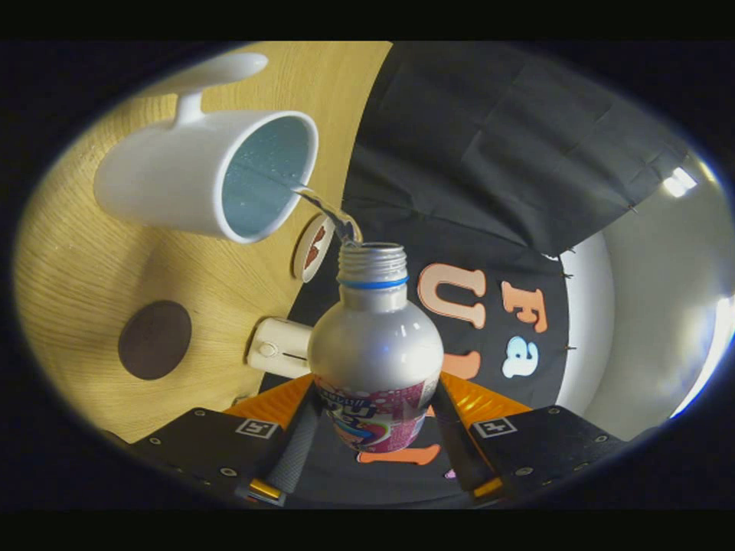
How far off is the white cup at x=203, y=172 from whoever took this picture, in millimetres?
roughly 59 millimetres

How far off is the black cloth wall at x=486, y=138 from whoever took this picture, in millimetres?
roughly 548 millimetres

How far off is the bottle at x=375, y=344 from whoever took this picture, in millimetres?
roughly 95 millimetres

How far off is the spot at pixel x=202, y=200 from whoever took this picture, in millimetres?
roughly 65 millimetres

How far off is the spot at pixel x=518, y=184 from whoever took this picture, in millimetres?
roughly 665 millimetres

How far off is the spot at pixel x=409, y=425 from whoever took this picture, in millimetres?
roughly 110 millimetres

